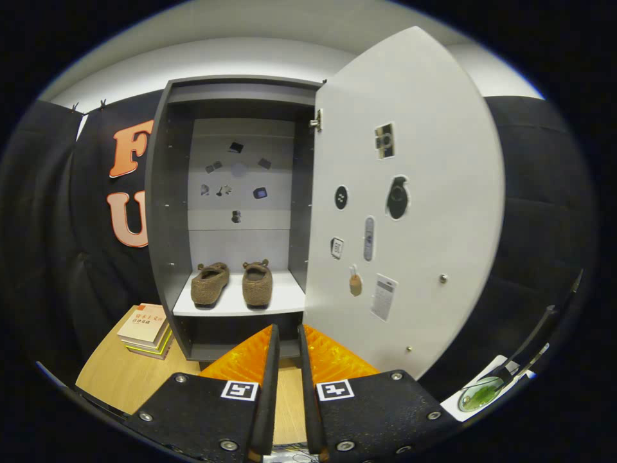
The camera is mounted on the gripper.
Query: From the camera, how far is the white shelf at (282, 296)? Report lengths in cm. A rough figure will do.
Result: 51 cm.
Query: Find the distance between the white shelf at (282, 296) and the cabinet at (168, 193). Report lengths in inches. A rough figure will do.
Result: 16 in.
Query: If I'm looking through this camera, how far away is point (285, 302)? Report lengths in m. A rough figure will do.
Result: 0.48 m.
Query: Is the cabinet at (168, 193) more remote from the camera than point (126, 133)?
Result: No.
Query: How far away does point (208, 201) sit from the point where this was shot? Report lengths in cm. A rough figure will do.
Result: 61 cm.
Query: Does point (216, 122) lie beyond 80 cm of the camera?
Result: No.
